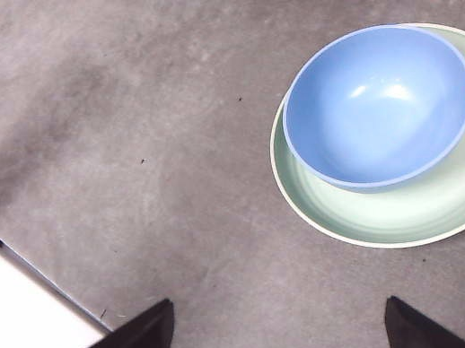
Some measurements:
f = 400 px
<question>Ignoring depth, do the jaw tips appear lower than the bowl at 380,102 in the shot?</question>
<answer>yes</answer>
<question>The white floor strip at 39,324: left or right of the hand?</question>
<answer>left</answer>
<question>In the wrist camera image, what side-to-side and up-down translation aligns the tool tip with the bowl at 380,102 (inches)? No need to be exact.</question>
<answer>4 inches right / 1 inch up</answer>
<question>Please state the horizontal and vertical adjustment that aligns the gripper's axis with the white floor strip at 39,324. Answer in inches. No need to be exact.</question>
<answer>9 inches left / 7 inches down</answer>
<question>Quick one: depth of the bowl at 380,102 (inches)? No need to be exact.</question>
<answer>14 inches</answer>
